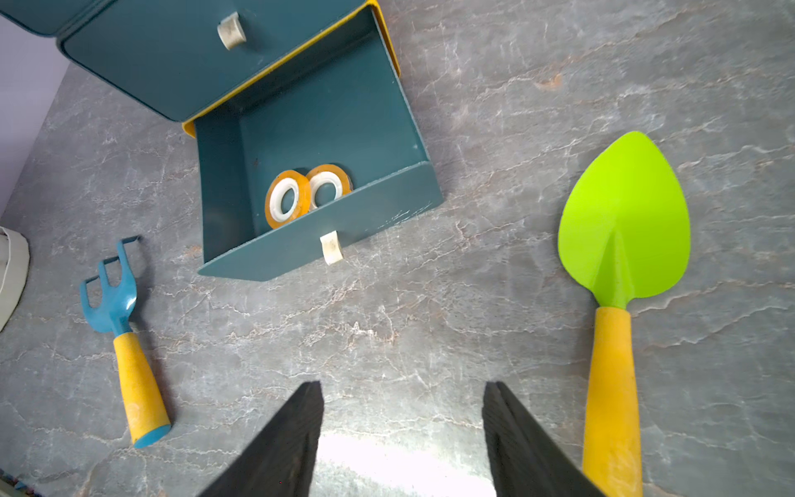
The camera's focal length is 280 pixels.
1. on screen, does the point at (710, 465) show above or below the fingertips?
In the image, the point at (710, 465) is below the fingertips.
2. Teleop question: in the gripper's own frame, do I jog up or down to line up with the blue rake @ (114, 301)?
It's down in the gripper's frame.
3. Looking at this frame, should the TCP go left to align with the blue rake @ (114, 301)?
Yep.
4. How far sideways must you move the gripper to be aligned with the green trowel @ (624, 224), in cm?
About 14.8 cm to the right, I think.
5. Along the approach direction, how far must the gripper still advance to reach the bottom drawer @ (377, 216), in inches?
Approximately 5.3 in.
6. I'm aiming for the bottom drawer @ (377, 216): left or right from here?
From what I can see, left.
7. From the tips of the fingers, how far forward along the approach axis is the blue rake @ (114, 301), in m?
0.165 m from the fingertips.
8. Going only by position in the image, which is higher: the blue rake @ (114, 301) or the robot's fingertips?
The blue rake @ (114, 301) is higher in the image.
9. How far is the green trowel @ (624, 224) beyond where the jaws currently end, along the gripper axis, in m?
0.109 m from the fingertips.
